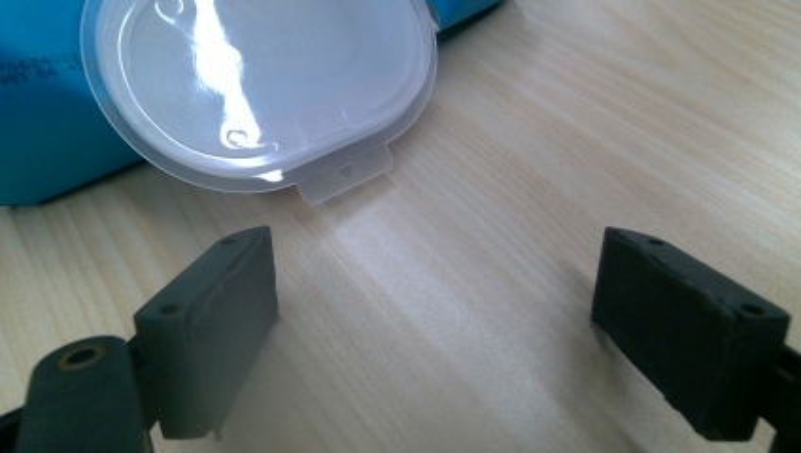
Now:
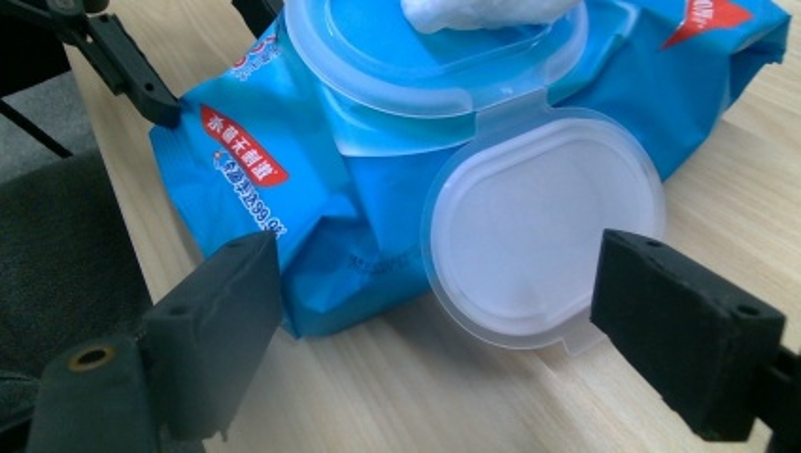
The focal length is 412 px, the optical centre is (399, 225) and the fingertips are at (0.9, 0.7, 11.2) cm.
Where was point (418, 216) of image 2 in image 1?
[74, 17]
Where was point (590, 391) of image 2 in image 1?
[336, 243]
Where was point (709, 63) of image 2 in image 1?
out of view
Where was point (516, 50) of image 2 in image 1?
out of view
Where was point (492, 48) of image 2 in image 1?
out of view
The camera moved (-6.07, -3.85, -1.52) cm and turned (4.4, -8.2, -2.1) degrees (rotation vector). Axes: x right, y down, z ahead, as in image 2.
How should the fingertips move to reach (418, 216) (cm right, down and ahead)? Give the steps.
In image 1: (74, 17)
Lens distortion: small
Corrected for the turn = (74, 17) rotated by (-4.4, 8.2, 2.1) degrees = (175, 63)
Disparity in x = 175 − 418 = -243 px
Pixels from centre = 175 − 399 = -224 px
Depth = (focal length × move right − pixels from centre × move ahead) / disparity = (412 × (-6.07) − (-224) × (-1.52)) / (-243) = (-2500.84 − 340.48) / (-243) = -2841.32 / (-243) = 11.7 cm
Right of the camera = (x − centre x) × depth / focal length = (418 − 399) × 11.7 / 412 = 0.5 cm
Down from the camera = (y − centre y) × depth / focal length = (216 − 225) × 11.7 / 412 = -0.3 cm
From the fingertips = (right, down, depth) − fingertips = (0.5, -0.3, 11.7) − (0.9, 0.7, 11.2) = (-0.4, -1.0, 0.5) cm
Between the fingers? maybe
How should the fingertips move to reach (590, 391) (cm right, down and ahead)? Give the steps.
In image 1: (336, 243)
Lens distortion: small
Corrected for the turn = (336, 243) rotated by (-4.4, 8.2, 2.1) degrees = (394, 273)
Disparity in x = 394 − 590 = -196 px
Pixels from centre = 394 − 399 = -5 px
Depth = (focal length × move right − pixels from centre × move ahead) / disparity = (412 × (-6.07) − (-5) × (-1.52)) / (-196) = (-2500.84 − 7.6) / (-196) = -2508.44 / (-196) = 12.8 cm
Right of the camera = (x − centre x) × depth / focal length = (590 − 399) × 12.8 / 412 = 5.9 cm
Down from the camera = (y − centre y) × depth / focal length = (391 − 225) × 12.8 / 412 = 5.2 cm
From the fingertips = (right, down, depth) − fingertips = (5.9, 5.2, 12.8) − (0.9, 0.7, 11.2) = (5.0, 4.5, 1.6) cm
Between the fingers? no
